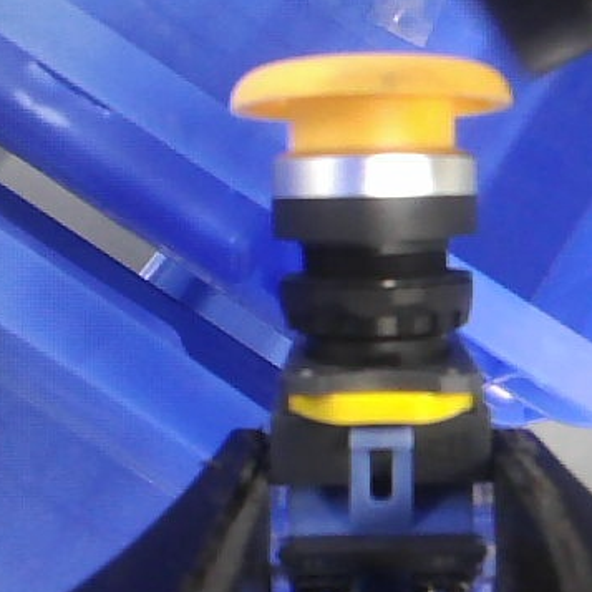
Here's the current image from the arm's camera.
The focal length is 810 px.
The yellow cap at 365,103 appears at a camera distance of 10.2cm.
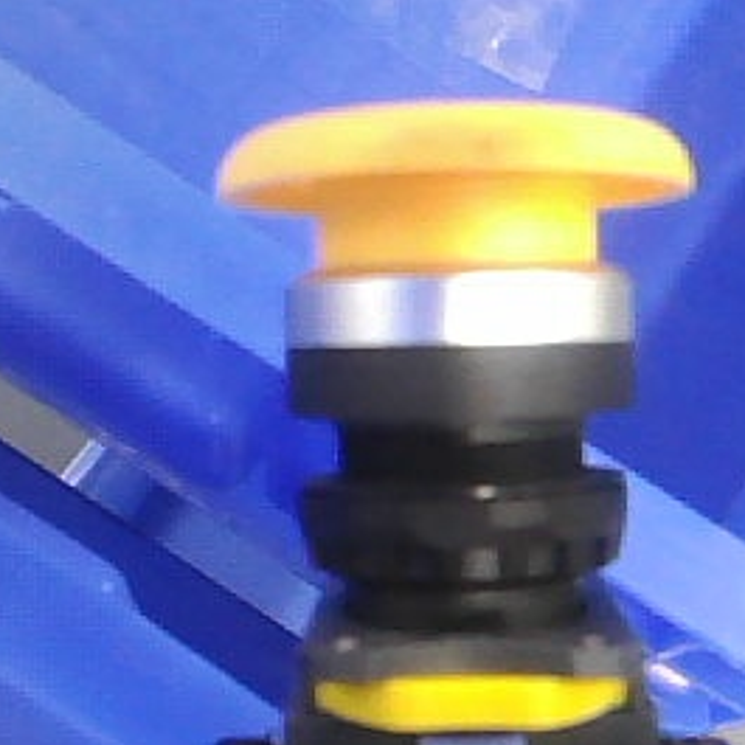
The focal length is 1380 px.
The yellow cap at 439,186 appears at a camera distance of 10.2cm.
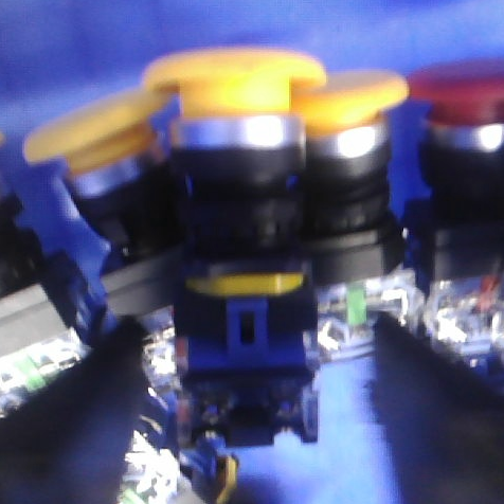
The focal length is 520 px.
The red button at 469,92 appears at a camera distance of 12.6cm.
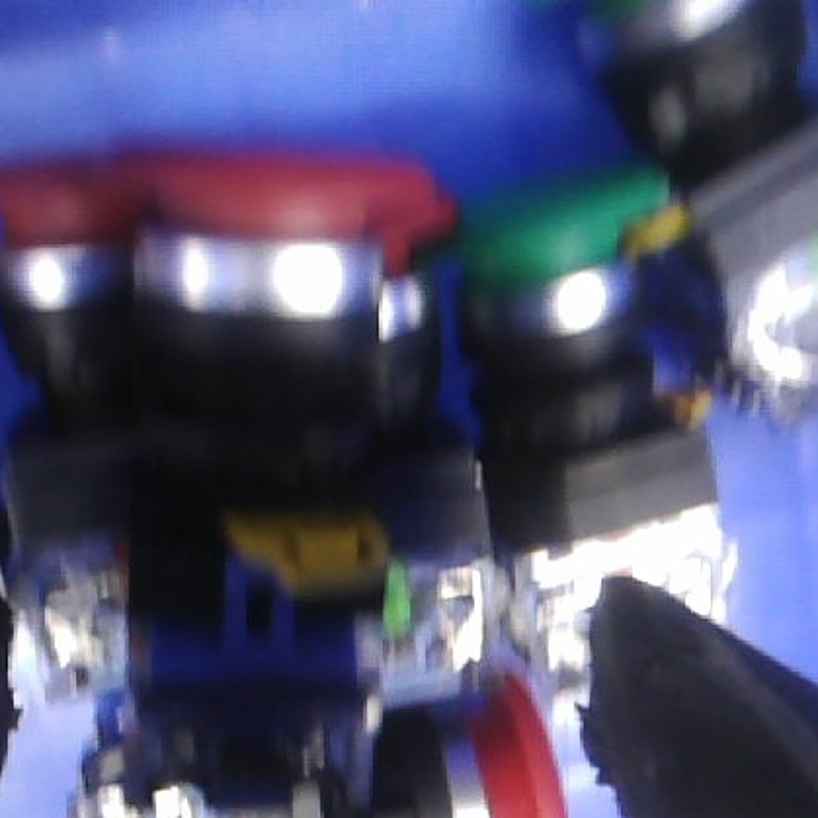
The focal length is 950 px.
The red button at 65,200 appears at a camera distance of 12.7cm.
